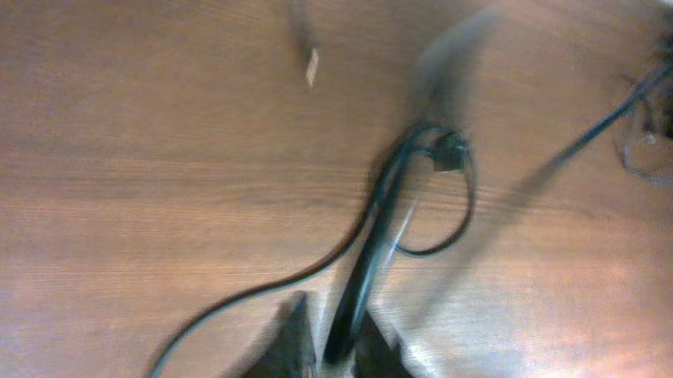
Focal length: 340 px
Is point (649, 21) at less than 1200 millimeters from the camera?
yes
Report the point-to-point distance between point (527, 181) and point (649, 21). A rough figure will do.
459 millimeters
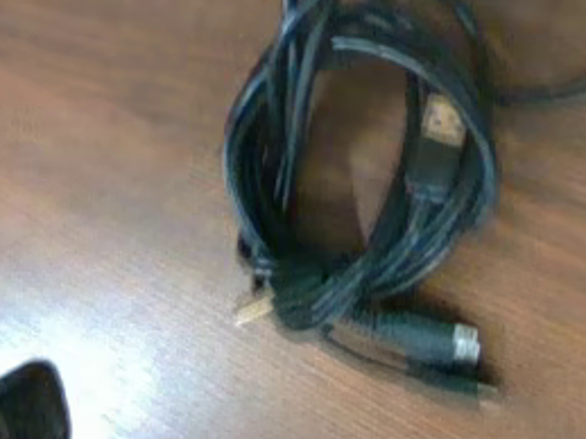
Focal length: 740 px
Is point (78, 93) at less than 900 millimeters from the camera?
yes
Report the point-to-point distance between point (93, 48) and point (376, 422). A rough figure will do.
221 millimeters
